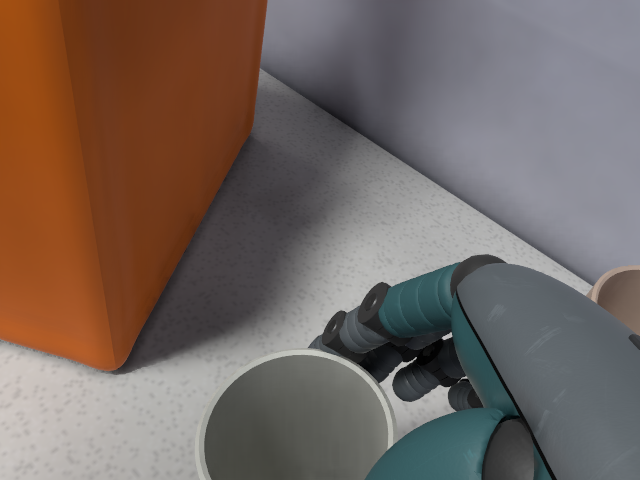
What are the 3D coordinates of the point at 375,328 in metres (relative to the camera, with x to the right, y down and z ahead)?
(0.018, 0.028, 0.177)

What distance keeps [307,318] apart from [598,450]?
0.974 feet

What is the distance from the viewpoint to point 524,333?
104 mm

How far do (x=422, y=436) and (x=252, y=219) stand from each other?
33.4 cm

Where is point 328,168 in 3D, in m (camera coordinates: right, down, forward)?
(0.007, -0.063, 0.484)

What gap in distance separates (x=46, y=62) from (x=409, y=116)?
1.174 ft

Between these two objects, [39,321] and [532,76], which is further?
[532,76]

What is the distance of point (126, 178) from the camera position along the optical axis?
24.9 centimetres

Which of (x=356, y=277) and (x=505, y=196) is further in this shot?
(x=505, y=196)

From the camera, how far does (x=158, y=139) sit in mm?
273

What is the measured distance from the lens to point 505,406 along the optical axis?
0.098 m

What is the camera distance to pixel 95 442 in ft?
0.951

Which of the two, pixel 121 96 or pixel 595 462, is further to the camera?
pixel 121 96

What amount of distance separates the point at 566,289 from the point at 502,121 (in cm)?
34.1

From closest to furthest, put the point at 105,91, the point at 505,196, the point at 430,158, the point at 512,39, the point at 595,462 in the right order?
1. the point at 595,462
2. the point at 105,91
3. the point at 512,39
4. the point at 505,196
5. the point at 430,158

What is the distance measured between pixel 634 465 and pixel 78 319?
26.5 centimetres

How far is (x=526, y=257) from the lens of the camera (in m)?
0.452

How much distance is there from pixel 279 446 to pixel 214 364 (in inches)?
4.20

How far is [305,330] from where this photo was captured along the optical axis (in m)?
0.363

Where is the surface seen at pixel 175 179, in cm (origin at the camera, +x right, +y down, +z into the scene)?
(-8.3, -3.5, 31.7)

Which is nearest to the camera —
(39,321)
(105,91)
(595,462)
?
(595,462)

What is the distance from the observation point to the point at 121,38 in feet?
0.674

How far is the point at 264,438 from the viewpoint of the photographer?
0.749 feet
